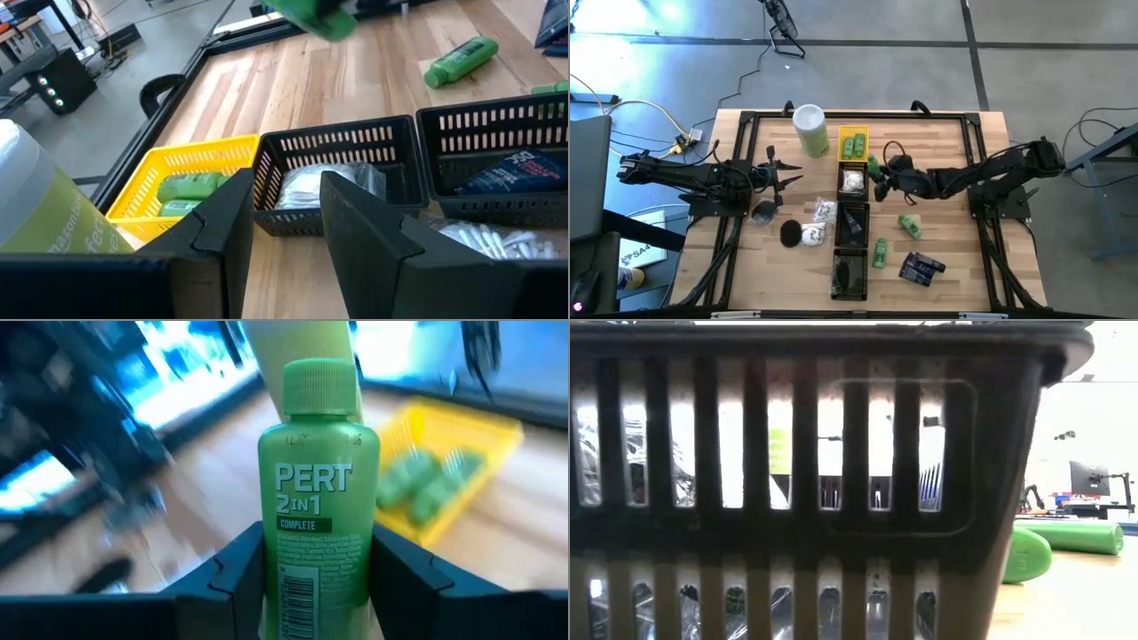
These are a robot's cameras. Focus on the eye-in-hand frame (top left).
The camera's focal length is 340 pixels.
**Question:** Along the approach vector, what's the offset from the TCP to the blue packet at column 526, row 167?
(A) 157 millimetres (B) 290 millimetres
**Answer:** A

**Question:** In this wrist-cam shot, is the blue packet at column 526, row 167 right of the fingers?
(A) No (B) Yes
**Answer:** B

